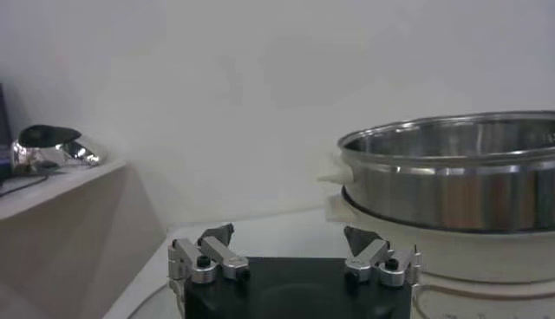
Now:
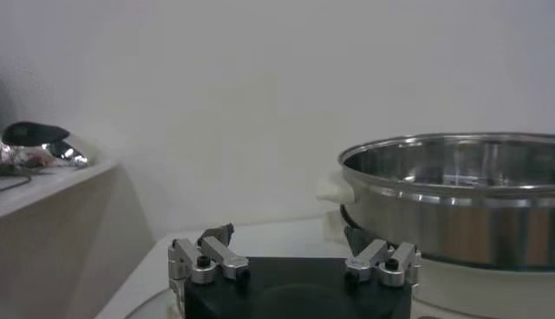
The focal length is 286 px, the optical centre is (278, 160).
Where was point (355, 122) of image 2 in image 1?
[355, 111]
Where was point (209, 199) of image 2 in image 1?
[217, 192]
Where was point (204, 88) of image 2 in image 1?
[207, 85]
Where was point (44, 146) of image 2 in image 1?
[58, 146]
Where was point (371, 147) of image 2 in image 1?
[370, 133]
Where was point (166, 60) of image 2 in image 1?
[170, 58]
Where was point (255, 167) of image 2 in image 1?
[260, 159]
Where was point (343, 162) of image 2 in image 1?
[343, 146]
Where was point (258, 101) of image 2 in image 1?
[260, 95]
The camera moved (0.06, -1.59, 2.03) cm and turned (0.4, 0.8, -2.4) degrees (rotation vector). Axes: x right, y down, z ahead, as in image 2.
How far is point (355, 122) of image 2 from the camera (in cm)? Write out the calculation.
Same point in image 1: (355, 111)
Lens distortion: small
Without the rotation = (355, 111) rotated by (-0.4, -0.8, 2.4) degrees = (353, 116)
Disparity in y = 116 - 122 = -6 px, too small to triangulate
Depth by eye ~ 66.5 cm
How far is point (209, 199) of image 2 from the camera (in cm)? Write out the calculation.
Same point in image 1: (217, 192)
Lens distortion: small
Without the rotation = (217, 192) rotated by (-0.4, -0.8, 2.4) degrees = (211, 191)
Disparity in y = 191 - 199 = -8 px, too small to triangulate
Depth by eye ~ 72.2 cm
